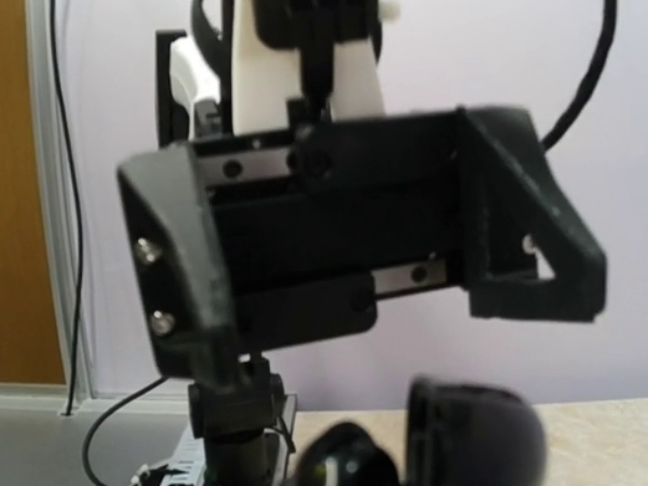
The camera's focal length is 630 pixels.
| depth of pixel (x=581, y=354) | 0.814 m |
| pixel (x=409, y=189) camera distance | 0.199 m |
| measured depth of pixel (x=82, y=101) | 0.763 m |
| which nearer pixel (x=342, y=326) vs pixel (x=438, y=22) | pixel (x=342, y=326) |
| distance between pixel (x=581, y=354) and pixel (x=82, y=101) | 0.733 m |
